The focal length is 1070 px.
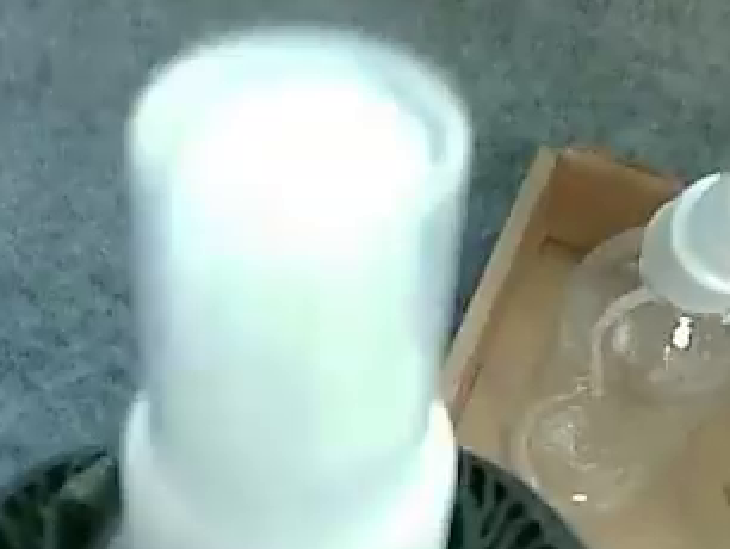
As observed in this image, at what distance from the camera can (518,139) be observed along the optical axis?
360 millimetres

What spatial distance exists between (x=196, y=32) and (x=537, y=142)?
125 mm

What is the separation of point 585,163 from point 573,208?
0.059 ft

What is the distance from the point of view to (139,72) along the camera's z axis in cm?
36.6

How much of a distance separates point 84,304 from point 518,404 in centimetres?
13.2

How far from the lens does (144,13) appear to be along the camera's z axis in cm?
38.0

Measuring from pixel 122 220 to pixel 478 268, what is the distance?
0.370 feet

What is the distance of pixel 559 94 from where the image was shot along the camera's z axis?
0.370 meters

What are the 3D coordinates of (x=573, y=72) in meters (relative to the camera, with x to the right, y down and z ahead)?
(0.072, -0.070, 0.375)

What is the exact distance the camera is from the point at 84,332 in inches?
12.44

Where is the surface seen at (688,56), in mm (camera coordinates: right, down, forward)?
(113, -76, 382)

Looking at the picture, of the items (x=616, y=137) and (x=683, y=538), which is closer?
(x=683, y=538)

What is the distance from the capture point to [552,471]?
299 millimetres

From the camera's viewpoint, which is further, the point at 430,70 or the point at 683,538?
the point at 430,70

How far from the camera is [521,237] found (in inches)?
11.58

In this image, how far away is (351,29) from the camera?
14.98 inches

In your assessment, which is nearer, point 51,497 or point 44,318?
point 51,497

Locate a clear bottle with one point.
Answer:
(287, 471)
